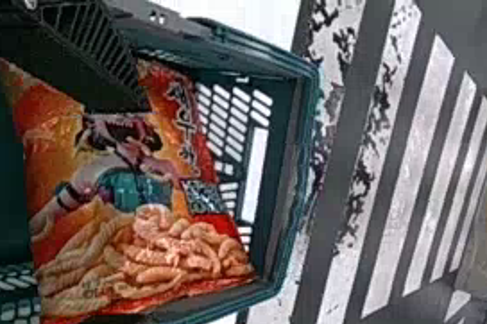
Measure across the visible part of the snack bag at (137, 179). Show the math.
Real size ≈ 14.0 cm
Edge pixels: (28, 197), (212, 167)
Size in the image = √((212 − 28)² + (197 − 167)²) = 186 px
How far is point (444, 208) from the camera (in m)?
4.240
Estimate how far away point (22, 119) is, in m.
0.262
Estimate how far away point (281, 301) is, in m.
2.129
